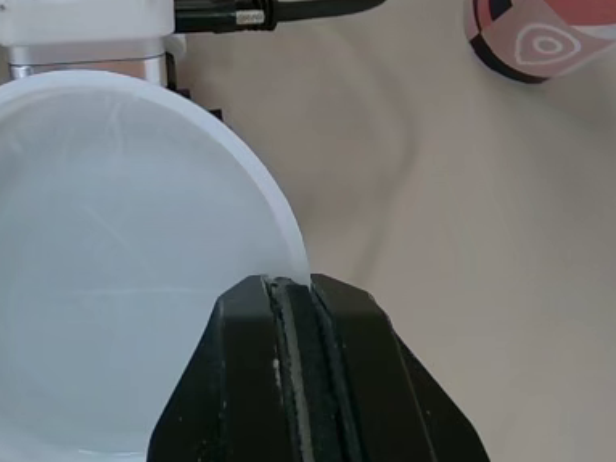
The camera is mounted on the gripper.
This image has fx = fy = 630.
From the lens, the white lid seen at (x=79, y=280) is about 11 centimetres away.
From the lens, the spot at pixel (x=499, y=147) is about 29 centimetres away.
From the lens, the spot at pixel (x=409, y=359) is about 7 centimetres away.
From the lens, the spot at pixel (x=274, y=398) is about 6 centimetres away.
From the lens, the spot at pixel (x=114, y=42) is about 16 centimetres away.
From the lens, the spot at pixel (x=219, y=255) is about 10 centimetres away.
